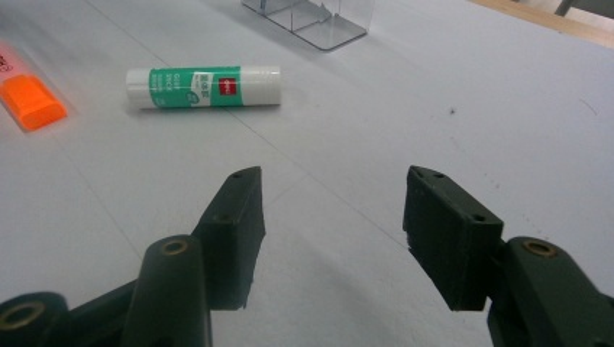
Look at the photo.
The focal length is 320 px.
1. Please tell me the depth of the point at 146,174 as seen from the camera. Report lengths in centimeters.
I'd estimate 17.8 cm.
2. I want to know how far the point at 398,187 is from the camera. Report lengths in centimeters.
The point at 398,187 sits about 17.8 cm away.
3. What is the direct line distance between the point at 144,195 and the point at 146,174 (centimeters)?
Approximately 1.5 cm.
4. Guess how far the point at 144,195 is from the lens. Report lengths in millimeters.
Somewhere near 169 mm.
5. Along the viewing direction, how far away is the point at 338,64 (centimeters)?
Approximately 25.3 cm.
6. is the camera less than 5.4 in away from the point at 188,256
Yep.
